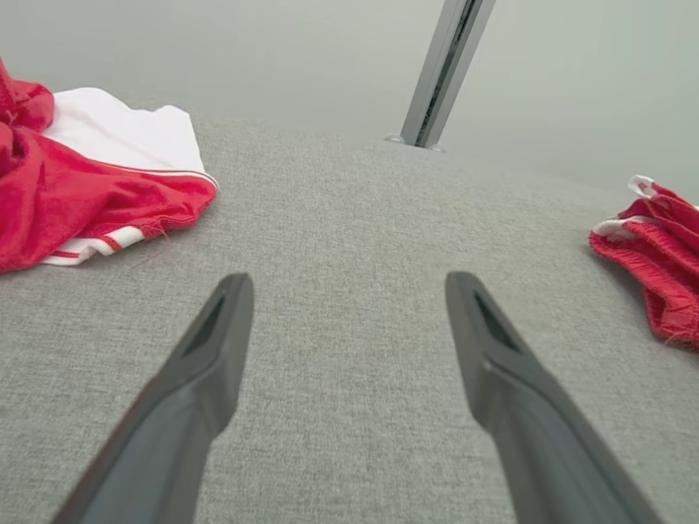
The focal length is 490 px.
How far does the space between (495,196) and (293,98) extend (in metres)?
0.45

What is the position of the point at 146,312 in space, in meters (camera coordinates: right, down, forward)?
(-0.083, 0.020, 0.203)

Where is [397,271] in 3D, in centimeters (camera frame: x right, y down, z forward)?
(2.5, 0.5, 26.2)

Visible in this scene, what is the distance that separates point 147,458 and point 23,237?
17.2 cm

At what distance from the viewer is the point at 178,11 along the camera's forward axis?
2.082 ft

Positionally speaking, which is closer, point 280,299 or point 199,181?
point 280,299

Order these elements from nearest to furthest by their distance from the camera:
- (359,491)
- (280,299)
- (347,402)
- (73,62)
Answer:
(359,491), (347,402), (280,299), (73,62)

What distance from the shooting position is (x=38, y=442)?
15.7cm

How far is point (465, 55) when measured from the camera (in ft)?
2.29

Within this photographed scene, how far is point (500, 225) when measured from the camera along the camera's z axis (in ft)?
1.09

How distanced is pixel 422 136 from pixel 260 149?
51.2cm

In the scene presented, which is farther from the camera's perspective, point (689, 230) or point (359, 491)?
point (689, 230)

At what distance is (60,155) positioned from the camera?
246 mm

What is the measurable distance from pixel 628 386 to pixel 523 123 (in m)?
0.63

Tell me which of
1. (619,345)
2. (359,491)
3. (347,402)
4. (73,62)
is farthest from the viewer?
(73,62)

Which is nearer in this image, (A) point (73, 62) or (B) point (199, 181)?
(B) point (199, 181)

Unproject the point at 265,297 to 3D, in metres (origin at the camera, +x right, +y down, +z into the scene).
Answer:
(-0.039, 0.016, 0.225)

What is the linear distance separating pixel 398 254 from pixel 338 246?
0.03m

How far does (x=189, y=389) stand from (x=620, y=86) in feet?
2.82

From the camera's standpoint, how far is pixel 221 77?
70.0cm

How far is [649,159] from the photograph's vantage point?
837mm

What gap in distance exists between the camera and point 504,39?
685 mm

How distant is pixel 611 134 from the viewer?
2.624ft
